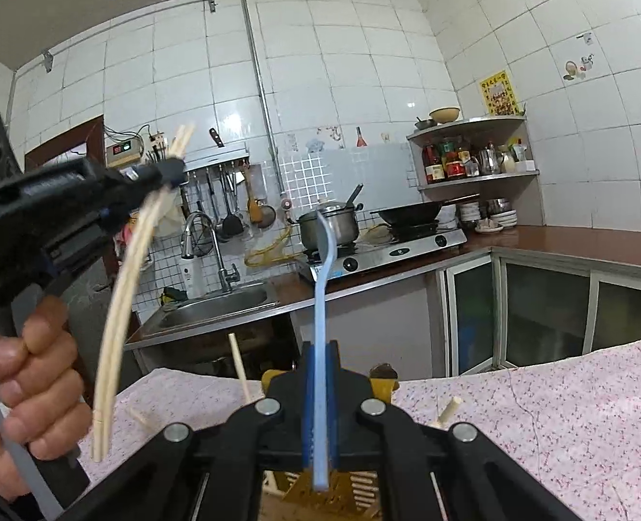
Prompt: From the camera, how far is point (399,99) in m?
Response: It's 1.64 metres away.

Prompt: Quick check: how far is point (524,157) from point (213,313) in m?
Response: They're about 1.76 metres apart.

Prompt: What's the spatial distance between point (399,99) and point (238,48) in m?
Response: roughly 1.04 metres

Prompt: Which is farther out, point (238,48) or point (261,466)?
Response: Point (238,48), it's more distant.

